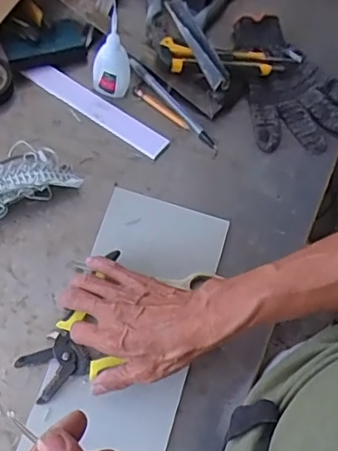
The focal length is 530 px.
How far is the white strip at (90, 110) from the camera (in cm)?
64.6
